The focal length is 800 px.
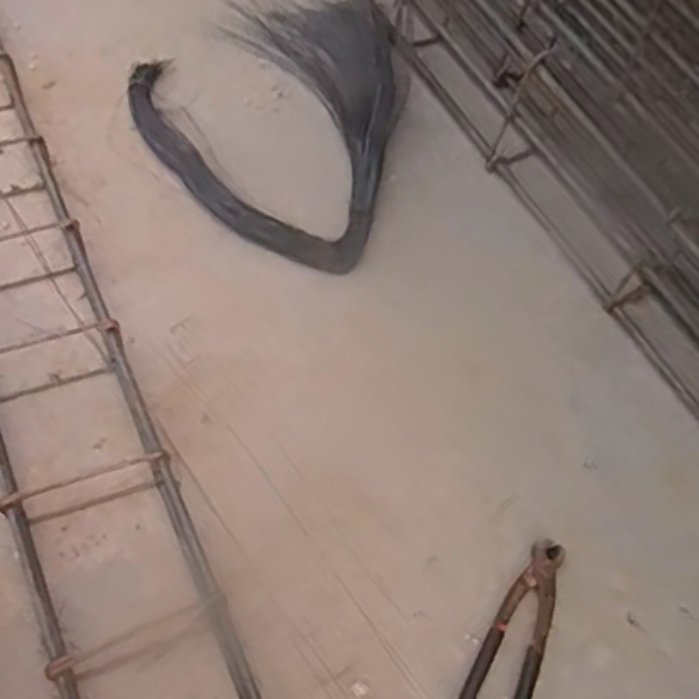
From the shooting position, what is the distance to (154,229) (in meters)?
0.909

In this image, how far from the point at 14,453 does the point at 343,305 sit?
1.205 ft

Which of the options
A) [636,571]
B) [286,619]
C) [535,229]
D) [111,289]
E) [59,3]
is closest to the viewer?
[286,619]

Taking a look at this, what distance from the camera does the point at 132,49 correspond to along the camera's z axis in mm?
1084

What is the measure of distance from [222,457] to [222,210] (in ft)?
0.962

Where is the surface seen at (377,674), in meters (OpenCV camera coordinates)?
(0.024, 0.277, 0.658)

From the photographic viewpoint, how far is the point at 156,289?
0.865m

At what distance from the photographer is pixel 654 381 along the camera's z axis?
874mm

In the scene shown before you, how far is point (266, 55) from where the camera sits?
3.590ft

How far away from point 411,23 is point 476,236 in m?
0.323

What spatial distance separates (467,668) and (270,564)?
192mm

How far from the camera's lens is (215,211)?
35.80 inches

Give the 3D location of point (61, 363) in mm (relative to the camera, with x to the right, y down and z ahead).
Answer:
(-288, 15, 789)

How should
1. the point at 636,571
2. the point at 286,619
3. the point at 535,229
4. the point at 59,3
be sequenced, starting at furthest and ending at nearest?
1. the point at 59,3
2. the point at 535,229
3. the point at 636,571
4. the point at 286,619

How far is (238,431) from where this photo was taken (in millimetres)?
774

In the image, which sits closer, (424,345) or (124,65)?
(424,345)

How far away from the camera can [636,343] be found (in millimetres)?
894

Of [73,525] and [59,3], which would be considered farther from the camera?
[59,3]

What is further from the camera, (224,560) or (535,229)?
(535,229)

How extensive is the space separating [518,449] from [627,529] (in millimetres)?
128

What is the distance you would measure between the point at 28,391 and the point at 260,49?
1.871ft

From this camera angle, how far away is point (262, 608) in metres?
0.670

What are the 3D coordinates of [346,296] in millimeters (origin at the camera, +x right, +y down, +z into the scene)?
(-4, -54, 880)
